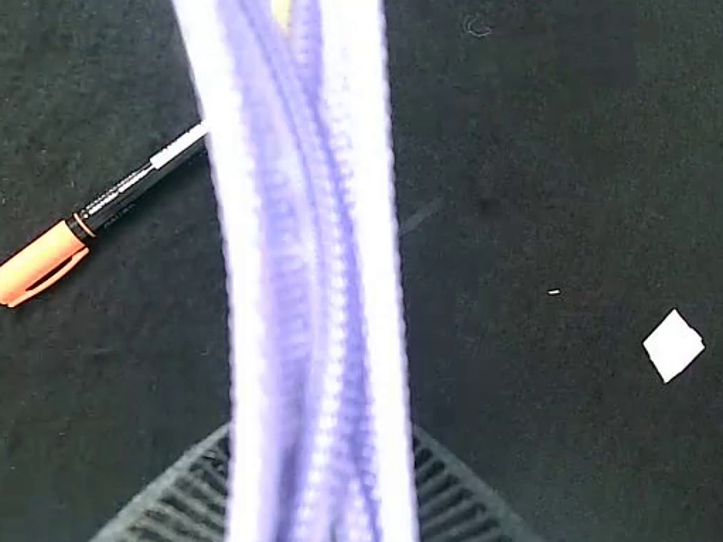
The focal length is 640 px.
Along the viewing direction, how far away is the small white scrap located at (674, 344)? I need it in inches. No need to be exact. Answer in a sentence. Along the camera's viewing axis, the small white scrap located at (674, 344) is 10 inches out.
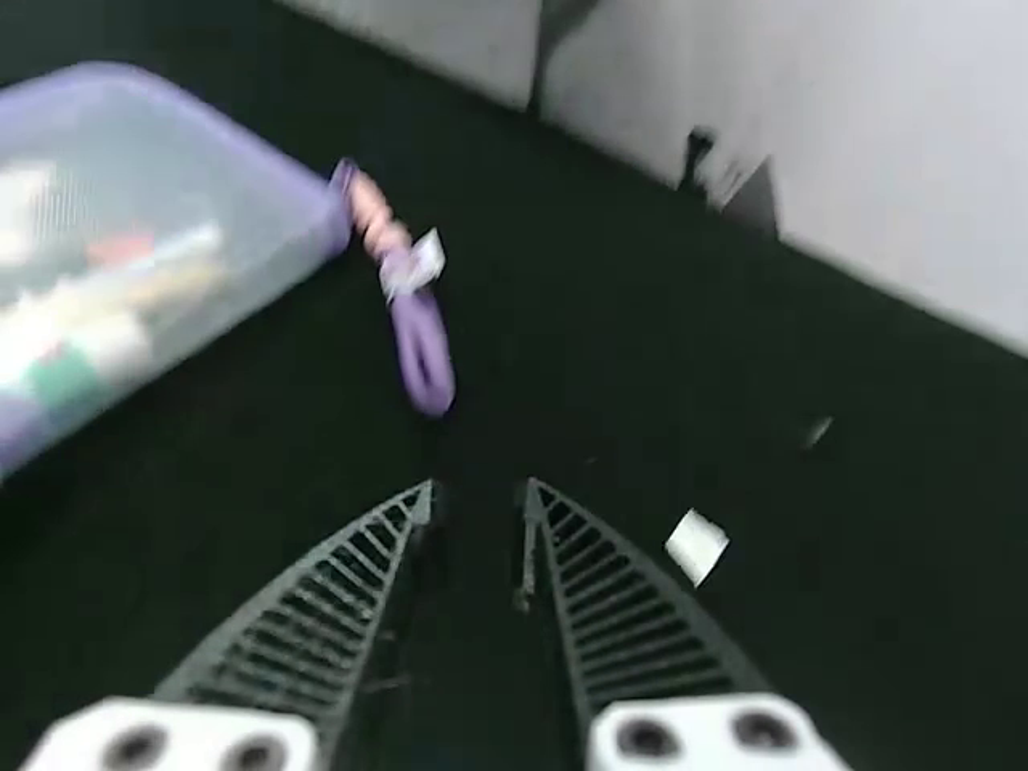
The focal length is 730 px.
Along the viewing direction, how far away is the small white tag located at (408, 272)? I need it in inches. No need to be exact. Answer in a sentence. Along the camera's viewing axis, the small white tag located at (408, 272) is 12 inches out.
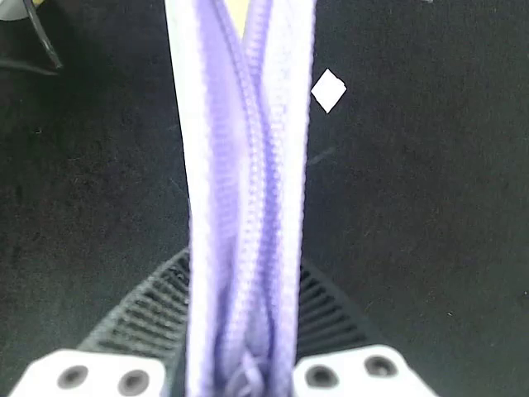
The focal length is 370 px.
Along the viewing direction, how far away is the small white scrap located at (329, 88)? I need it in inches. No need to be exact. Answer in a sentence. Along the camera's viewing axis, the small white scrap located at (329, 88) is 11 inches out.
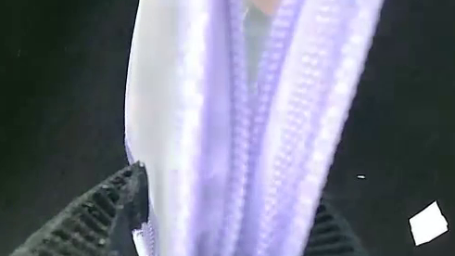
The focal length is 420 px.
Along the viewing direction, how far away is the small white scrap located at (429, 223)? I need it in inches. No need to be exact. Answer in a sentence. Along the camera's viewing axis, the small white scrap located at (429, 223) is 11 inches out.
